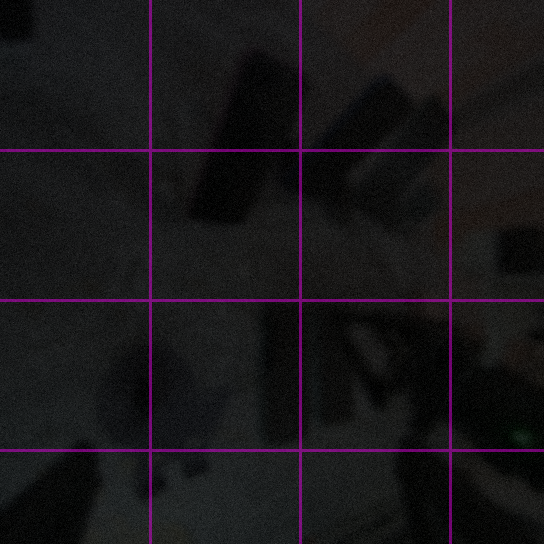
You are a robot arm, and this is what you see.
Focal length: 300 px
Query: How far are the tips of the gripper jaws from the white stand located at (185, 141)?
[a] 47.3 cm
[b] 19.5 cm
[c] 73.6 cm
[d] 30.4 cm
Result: [d]
